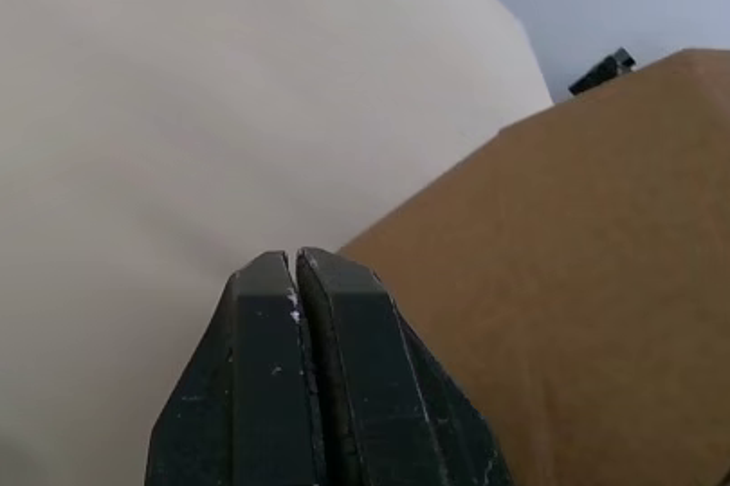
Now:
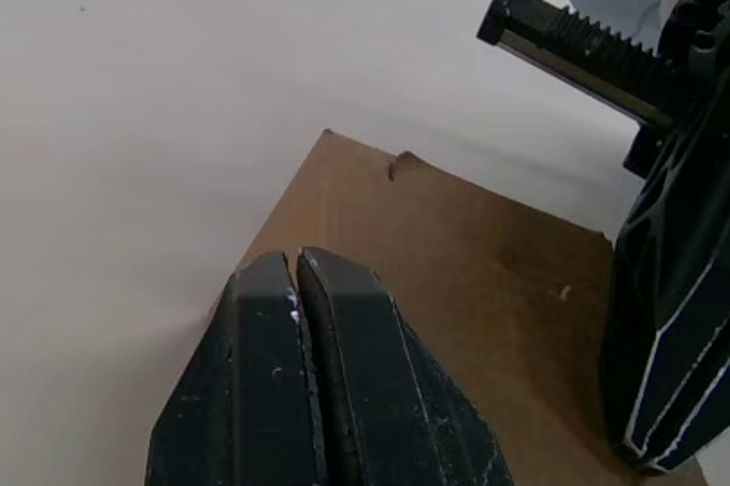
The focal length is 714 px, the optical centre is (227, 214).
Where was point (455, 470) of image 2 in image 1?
on the gripper
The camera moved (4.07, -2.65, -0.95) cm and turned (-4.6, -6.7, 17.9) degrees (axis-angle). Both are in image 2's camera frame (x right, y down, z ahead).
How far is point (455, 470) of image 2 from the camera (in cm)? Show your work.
In image 1: it moves with the camera, so can't triangulate
Depth ~ 6.0 cm
